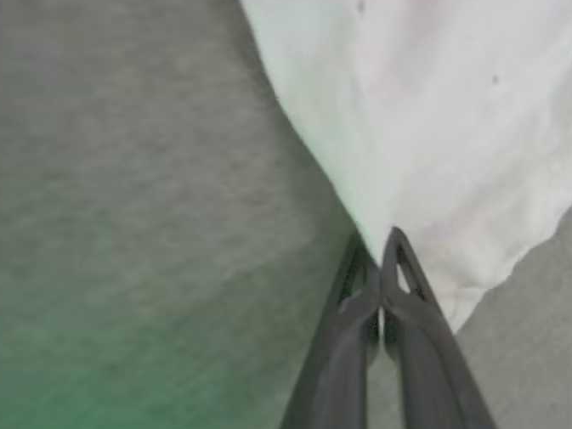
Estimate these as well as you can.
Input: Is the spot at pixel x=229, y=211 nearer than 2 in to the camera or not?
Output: No.
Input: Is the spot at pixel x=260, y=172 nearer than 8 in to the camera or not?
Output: Yes.
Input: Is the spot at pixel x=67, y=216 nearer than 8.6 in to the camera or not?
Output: Yes.
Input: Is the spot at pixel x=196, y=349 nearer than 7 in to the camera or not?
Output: Yes.
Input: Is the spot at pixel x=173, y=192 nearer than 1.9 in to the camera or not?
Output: No.
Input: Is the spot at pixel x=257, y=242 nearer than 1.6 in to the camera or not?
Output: No.
